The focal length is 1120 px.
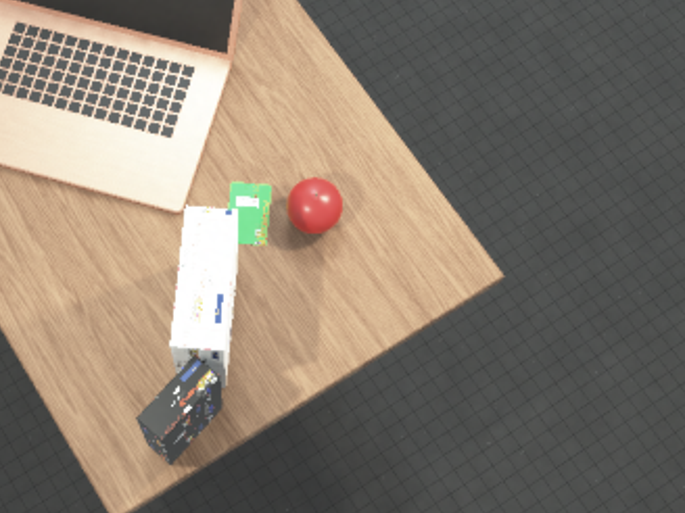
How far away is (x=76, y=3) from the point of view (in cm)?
151.4

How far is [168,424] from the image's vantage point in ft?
3.933

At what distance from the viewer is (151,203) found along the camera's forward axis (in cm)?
145.5

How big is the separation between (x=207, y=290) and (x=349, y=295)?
0.875ft

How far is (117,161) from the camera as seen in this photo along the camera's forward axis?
1.471 metres

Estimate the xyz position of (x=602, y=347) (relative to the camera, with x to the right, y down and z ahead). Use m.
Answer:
(0.468, 0.166, 2.106)

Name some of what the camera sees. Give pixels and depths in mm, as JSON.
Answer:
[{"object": "laptop", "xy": [101, 32], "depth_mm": 1532}, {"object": "card", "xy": [251, 211], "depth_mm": 1476}, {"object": "box", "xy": [205, 288], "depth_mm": 1237}]

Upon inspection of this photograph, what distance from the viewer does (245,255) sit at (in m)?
1.456

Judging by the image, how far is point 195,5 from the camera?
1484mm

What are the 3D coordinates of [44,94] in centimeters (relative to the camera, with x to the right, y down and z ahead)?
(-40.7, -22.2, 149.2)

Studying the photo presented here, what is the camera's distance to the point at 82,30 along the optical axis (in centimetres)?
153.1

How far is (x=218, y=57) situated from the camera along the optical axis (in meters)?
1.534
